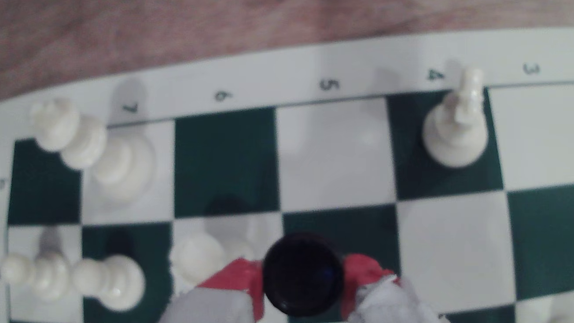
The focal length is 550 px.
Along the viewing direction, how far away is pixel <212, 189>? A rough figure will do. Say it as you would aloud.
One hundred eighty-five millimetres.
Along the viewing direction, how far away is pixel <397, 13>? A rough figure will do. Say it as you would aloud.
One hundred ninety-four millimetres.
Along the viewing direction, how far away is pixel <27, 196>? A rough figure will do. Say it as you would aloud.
One hundred ninety-six millimetres.
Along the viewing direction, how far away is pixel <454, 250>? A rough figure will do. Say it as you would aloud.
One hundred sixty-seven millimetres.
